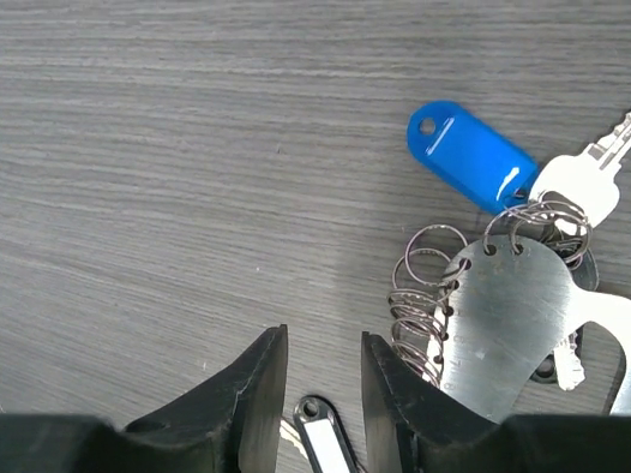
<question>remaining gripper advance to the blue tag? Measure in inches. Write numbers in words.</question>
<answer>Two inches.</answer>
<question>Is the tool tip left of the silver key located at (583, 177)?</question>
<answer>Yes.</answer>
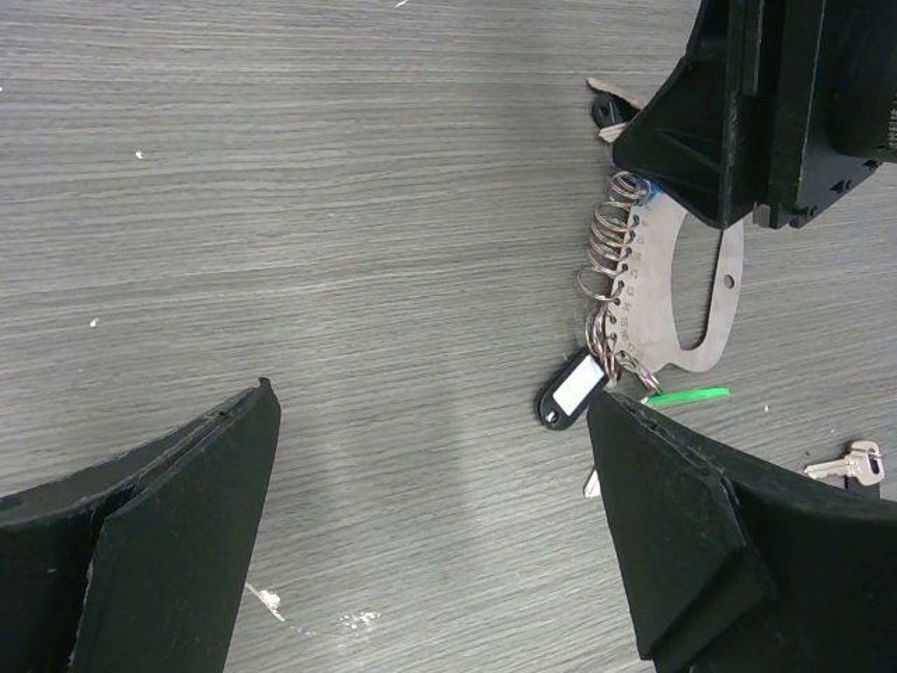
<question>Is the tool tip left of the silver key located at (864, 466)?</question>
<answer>Yes.</answer>
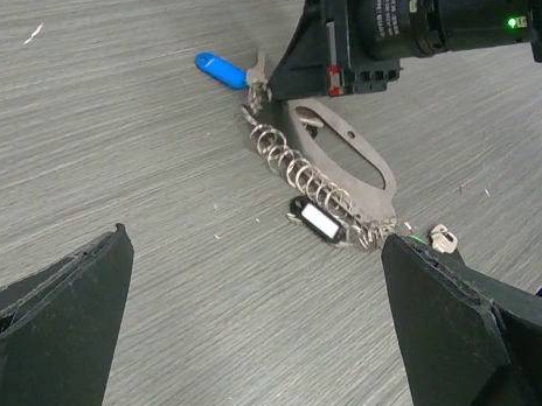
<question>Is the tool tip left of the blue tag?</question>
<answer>No.</answer>
